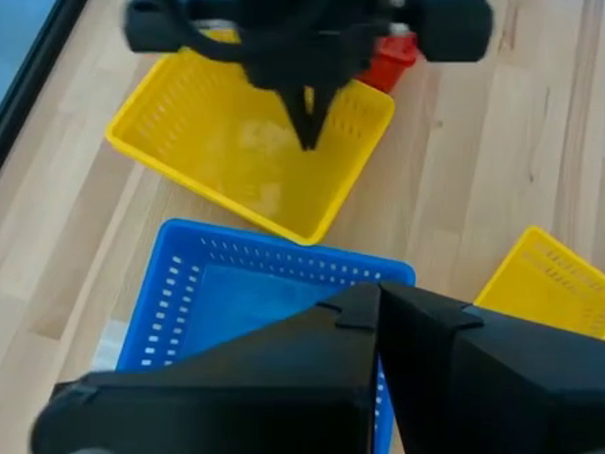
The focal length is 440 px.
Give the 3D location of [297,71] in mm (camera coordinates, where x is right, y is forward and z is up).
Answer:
(-3, 242, 85)

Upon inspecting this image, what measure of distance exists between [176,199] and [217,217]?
5.2 centimetres

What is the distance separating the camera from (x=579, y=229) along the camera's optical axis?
18.38 inches

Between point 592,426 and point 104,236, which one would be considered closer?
point 592,426

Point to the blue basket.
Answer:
(248,309)

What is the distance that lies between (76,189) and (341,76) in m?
0.386

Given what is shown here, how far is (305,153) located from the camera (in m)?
0.452

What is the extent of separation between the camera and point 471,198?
48.3 centimetres

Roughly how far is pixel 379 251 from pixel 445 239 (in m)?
0.075

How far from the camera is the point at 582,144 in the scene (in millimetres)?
497

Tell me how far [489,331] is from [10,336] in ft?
1.728

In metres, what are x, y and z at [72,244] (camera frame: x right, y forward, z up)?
(-0.249, 0.491, -0.019)

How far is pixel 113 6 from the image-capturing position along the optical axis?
23.22 inches

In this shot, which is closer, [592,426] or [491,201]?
[592,426]

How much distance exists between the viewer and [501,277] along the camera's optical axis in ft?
1.467

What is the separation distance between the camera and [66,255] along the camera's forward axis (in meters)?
0.488

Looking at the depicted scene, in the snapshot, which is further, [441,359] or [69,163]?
[69,163]

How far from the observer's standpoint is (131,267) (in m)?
0.480
